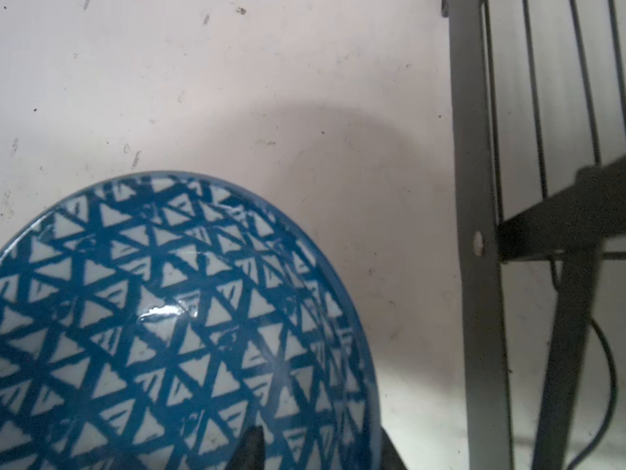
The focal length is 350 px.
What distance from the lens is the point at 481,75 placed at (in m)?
0.111

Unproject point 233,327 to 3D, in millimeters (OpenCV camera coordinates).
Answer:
(-28, 31, 124)

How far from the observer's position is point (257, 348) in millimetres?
122

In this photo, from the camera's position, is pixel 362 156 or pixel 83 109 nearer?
pixel 362 156

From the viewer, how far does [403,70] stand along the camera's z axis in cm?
19.4

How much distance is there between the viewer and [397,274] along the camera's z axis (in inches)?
6.90

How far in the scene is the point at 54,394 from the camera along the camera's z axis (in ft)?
0.356

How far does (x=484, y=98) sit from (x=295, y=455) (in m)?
0.119

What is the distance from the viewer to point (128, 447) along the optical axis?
0.116 meters

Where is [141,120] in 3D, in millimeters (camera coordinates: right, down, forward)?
(-109, -68, 226)

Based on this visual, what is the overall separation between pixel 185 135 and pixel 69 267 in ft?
0.420

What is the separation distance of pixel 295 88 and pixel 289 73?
0.034ft

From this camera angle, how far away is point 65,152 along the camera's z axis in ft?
0.771

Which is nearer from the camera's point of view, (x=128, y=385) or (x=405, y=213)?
(x=128, y=385)

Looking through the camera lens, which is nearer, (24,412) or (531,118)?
(24,412)

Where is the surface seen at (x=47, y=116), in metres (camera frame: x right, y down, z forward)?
(-0.182, -0.076, 0.244)

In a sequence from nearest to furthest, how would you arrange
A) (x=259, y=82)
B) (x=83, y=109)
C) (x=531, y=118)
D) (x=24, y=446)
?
(x=24, y=446)
(x=531, y=118)
(x=259, y=82)
(x=83, y=109)

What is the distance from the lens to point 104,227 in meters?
0.104

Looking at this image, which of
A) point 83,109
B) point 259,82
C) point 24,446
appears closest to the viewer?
point 24,446

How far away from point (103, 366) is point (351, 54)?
186 millimetres

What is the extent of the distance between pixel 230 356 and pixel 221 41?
0.608ft

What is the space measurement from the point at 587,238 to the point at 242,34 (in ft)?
0.710

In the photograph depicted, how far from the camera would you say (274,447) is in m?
0.113
